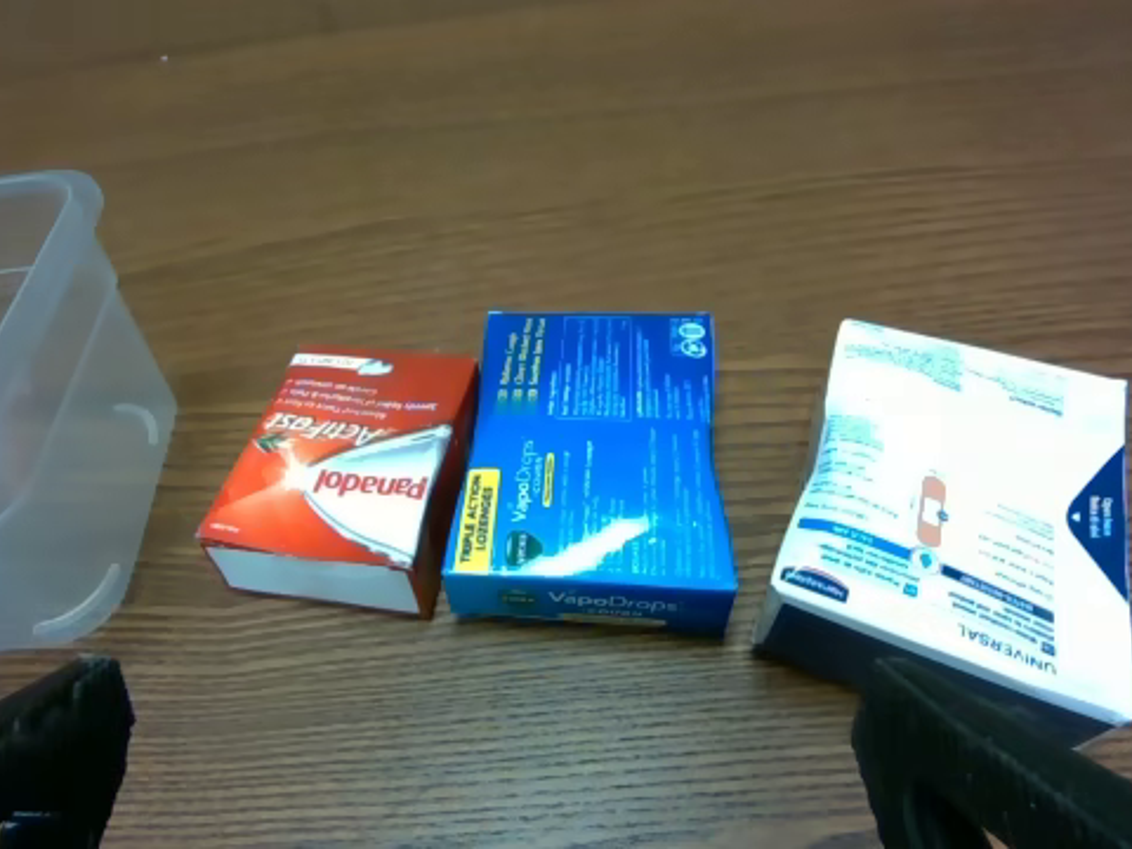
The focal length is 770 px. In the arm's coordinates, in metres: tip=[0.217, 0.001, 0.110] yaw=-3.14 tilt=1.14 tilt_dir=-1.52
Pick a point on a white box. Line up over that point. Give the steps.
White box: pixel (968, 520)
Going straight down, the gripper lands: below the picture
Offset right in the picture ≈ 0.118 m
Offset up in the picture ≈ 0.074 m
Picture right, in the arm's axes = (cos(yaw), sin(yaw)) = (cos(-3.14), sin(-3.14)) = (-1.000, -0.002)
Picture up, in the arm's axes = (-sin(yaw), cos(yaw)) = (0.002, -1.000)
Move = offset right × picture right + offset up × picture up = 0.118 × (-1.000, -0.002) + 0.074 × (0.002, -1.000) = (-0.118, -0.074) m
Target = tip + move = (0.217, 0.001) + (-0.118, -0.074) = (0.099, -0.073) m
Distance to move = √((-0.118)² + (-0.074)²) = 0.139 m
Already lined up (within 0.02 m)? 0.139 ≥ 0.02, so no
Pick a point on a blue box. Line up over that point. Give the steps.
Blue box: pixel (593, 472)
Going straight down, the gripper lands: below the picture
Offset right in the picture ≈ 0.024 m
Offset up in the picture ≈ 0.102 m
Picture right, in the arm's axes = (cos(yaw), sin(yaw)) = (cos(-3.14), sin(-3.14)) = (-1.000, -0.002)
Picture up, in the arm's axes = (-sin(yaw), cos(yaw)) = (0.002, -1.000)
Move = offset right × picture right + offset up × picture up = 0.024 × (-1.000, -0.002) + 0.102 × (0.002, -1.000) = (-0.024, -0.102) m
Target = tip + move = (0.217, 0.001) + (-0.024, -0.102) = (0.193, -0.101) m
Distance to move = √((-0.024)² + (-0.102)²) = 0.105 m
Already lined up (within 0.02 m)? 0.105 ≥ 0.02, so no
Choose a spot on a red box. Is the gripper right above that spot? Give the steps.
Red box: pixel (343, 479)
Going straight down, the gripper lands: below the picture
Offset right in the picture ≈ -0.053 m
Offset up in the picture ≈ 0.105 m
Picture right, in the arm's axes = (cos(yaw), sin(yaw)) = (cos(-3.14), sin(-3.14)) = (-1.000, -0.002)
Picture up, in the arm's axes = (-sin(yaw), cos(yaw)) = (0.002, -1.000)
Move = offset right × picture right + offset up × picture up = -0.053 × (-1.000, -0.002) + 0.105 × (0.002, -1.000) = (0.053, -0.105) m
Target = tip + move = (0.217, 0.001) + (0.053, -0.105) = (0.270, -0.104) m
Distance to move = √(0.053² + (-0.105)²) = 0.118 m
Lined up (within 0.02 m)? 0.118 ≥ 0.02, so no
